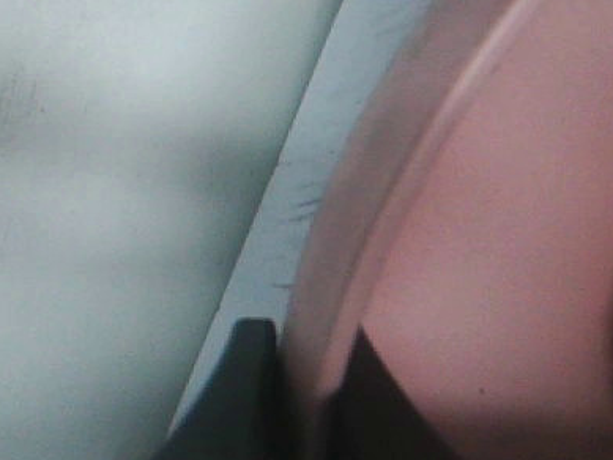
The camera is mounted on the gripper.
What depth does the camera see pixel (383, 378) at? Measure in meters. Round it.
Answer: 0.10 m or so.
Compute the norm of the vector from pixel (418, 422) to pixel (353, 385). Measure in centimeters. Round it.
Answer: 1 cm
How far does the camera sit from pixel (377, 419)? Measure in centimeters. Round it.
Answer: Maybe 9 cm.
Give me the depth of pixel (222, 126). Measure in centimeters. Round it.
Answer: It's about 19 cm away.
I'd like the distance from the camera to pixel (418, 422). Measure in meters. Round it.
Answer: Maybe 0.09 m.
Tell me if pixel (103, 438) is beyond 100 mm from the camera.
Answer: Yep
